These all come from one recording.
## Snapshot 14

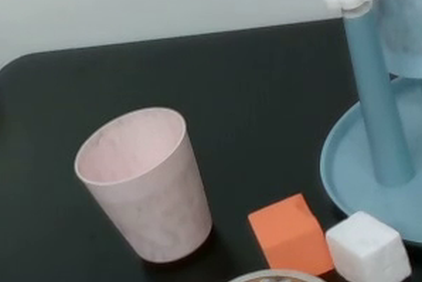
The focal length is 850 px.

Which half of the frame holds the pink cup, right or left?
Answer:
left
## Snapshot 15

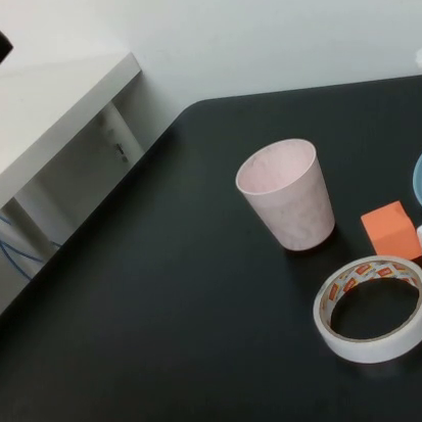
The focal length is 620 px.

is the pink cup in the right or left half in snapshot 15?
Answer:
right
